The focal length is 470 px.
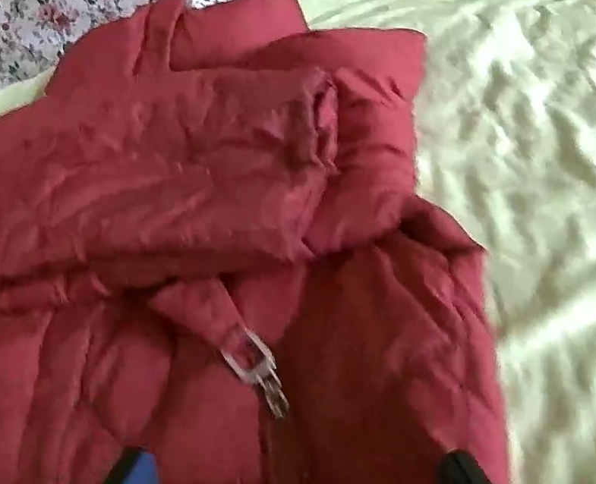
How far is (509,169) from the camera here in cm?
26.3

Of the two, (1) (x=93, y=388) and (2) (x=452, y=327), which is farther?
(1) (x=93, y=388)

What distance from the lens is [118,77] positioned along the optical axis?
0.392 metres

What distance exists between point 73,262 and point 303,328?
13.6 centimetres

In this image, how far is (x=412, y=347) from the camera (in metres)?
0.162

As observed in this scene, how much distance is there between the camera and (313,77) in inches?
9.66

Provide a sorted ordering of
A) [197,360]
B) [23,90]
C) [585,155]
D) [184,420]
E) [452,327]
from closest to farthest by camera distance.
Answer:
1. [452,327]
2. [184,420]
3. [197,360]
4. [585,155]
5. [23,90]

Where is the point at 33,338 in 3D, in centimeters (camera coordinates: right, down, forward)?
(-16.2, 5.3, 25.0)

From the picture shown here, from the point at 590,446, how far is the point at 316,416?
0.366 ft

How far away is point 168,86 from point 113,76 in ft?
0.541

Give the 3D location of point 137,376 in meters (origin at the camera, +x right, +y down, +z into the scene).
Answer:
(-0.079, 0.064, 0.213)

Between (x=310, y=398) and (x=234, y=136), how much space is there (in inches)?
5.61

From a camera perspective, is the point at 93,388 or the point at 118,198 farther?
the point at 118,198

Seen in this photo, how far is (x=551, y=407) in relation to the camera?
0.535 ft

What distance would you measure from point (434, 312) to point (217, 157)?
13.8cm

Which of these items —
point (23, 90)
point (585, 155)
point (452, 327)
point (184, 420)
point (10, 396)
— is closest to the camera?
point (452, 327)

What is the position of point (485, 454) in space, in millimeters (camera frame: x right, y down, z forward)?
(59, 63, 125)

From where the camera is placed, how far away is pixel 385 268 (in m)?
0.200

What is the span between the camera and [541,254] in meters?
0.216

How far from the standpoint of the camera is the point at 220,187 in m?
0.232

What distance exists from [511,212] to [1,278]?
303mm

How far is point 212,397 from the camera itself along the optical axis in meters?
0.188

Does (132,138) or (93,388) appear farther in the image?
(132,138)
